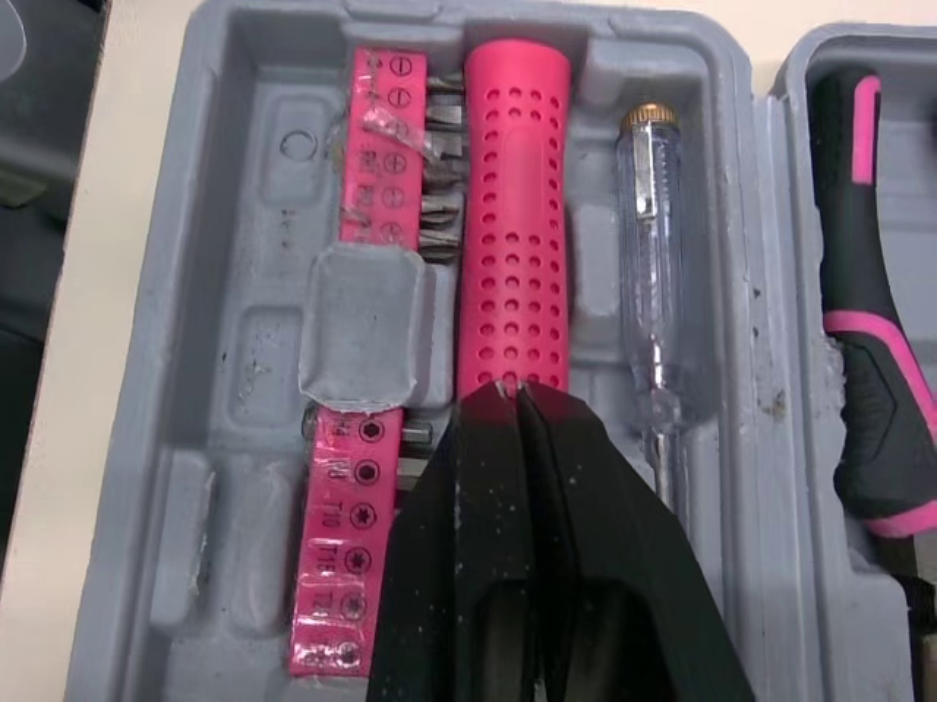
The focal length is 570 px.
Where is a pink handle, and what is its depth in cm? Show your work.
Pixel: (516, 310)
Edges: (467, 218), (564, 220)
Apparent size = √((564 - 467)² + (220 - 218)²) = 97 px
Real size ≈ 2.0 cm
Depth = focal length · real size / apparent size = 570 · 2.0 / 97 = 11.8 cm
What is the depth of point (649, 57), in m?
0.121
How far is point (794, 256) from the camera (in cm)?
11.5
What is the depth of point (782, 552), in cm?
10.1
